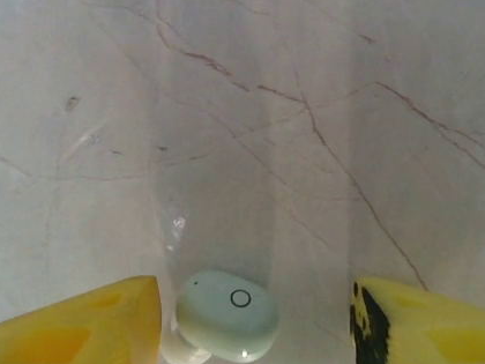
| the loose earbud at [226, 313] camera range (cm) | 9 |
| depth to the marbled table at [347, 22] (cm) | 9 |
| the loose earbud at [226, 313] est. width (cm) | 2 |
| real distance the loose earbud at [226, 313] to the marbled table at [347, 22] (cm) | 6 |
